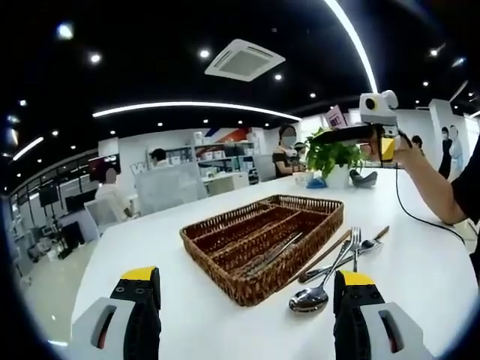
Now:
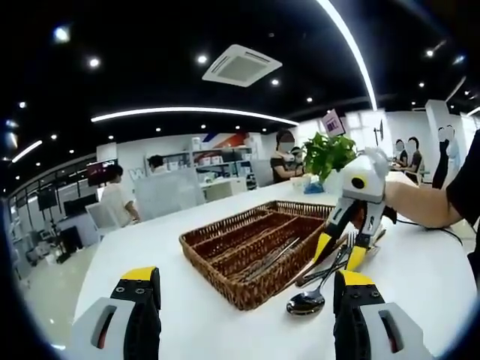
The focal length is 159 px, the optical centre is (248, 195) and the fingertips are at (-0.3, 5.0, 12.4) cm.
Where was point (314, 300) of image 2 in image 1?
[318, 297]
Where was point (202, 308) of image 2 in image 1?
[202, 304]
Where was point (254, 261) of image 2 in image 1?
[256, 256]
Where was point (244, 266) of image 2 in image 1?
[245, 261]
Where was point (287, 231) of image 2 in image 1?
[290, 225]
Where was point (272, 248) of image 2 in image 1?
[275, 243]
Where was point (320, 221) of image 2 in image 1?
[323, 216]
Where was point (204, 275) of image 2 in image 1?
[204, 270]
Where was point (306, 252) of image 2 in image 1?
[309, 247]
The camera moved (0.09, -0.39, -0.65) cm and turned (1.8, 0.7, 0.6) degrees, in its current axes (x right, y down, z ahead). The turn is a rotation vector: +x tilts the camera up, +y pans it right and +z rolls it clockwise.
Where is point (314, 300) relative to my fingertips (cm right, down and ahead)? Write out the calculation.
Same point in image 1: (318, 297)
Lens distortion: too large to triangulate
Depth by eye ≈ 14.8 cm
Right of the camera ≈ 8.0 cm
Down from the camera ≈ 12.8 cm
From the fingertips = (right, down, depth) - fingertips = (8.0, 12.8, 14.8) - (-0.3, 5.0, 12.4) = (8.3, 7.8, 2.4) cm
Between the fingers? no
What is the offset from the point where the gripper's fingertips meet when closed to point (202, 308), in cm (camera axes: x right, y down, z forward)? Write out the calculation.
Same point in image 1: (202, 304)
Lens distortion: too large to triangulate
Depth by eye ≈ 17.8 cm
Right of the camera ≈ -6.7 cm
Down from the camera ≈ 16.3 cm
From the fingertips = (right, down, depth) - fingertips = (-6.7, 16.3, 17.8) - (-0.3, 5.0, 12.4) = (-6.4, 11.3, 5.4) cm
Between the fingers? no
